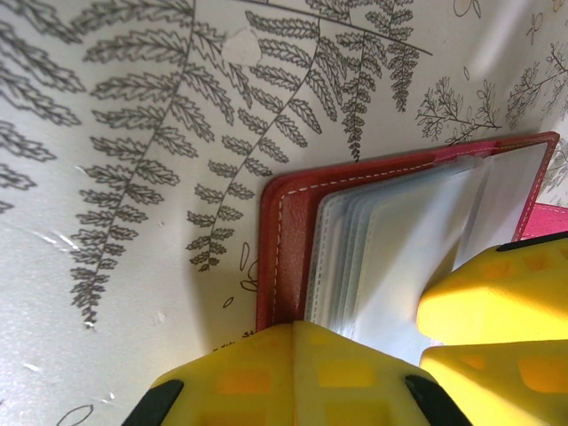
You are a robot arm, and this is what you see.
(1) The spot at (218, 319) — depth? Answer in m.
Solution: 0.080 m
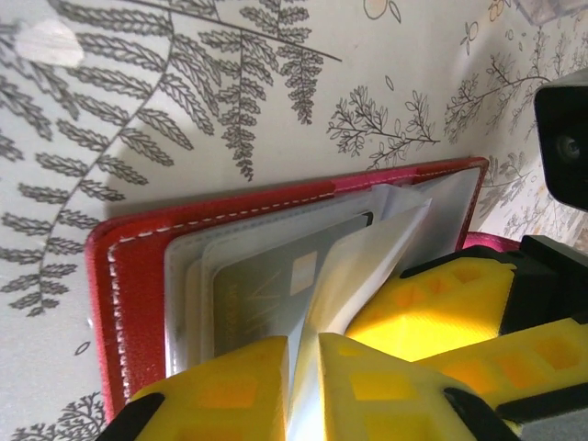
(2) The spot at (112, 124) — depth? Answer in m.
Solution: 0.056 m
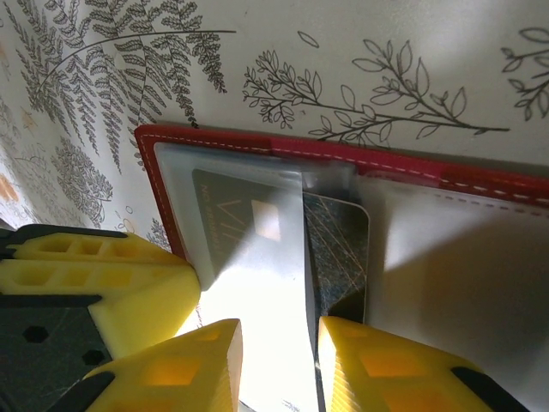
(3) The spot at (82, 116) — depth? Answer in m.
Solution: 0.153 m
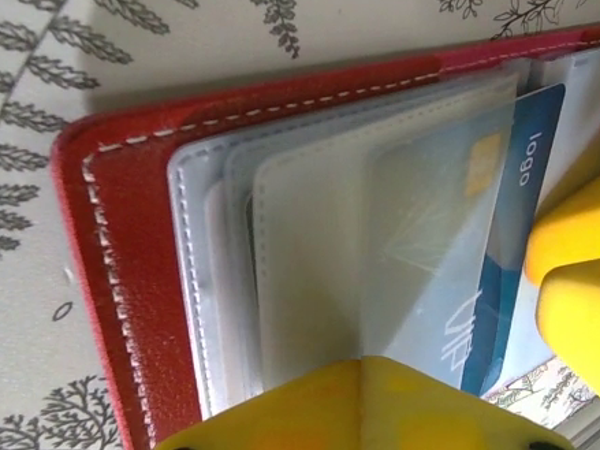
(4) The spot at (526, 121) — depth? Answer in m.
Solution: 0.098 m
